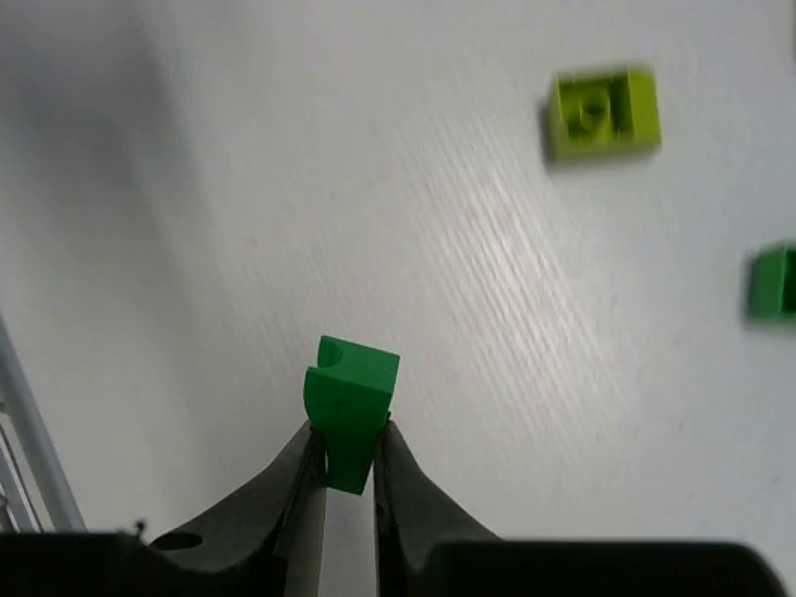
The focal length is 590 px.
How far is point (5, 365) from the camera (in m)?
0.297
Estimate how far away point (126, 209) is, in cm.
28.9
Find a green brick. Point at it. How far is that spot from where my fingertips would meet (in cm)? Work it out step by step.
Where the fingertips would meet: pixel (351, 434), depth ~ 14.9 cm
Green brick: pixel (604, 113), depth ~ 25.3 cm
Ahead = object depth - fingertip depth = 25.3 - 14.9 = 10.4 cm
Right of the fingertips ~ 10.5 cm
Down from the fingertips ~ -12.7 cm
Straight-line distance = sqrt(ahead**2 + right**2 + down**2) = sqrt(10.4**2 + 10.5**2 + (-12.7)**2) = 19.5 cm
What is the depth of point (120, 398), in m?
0.290
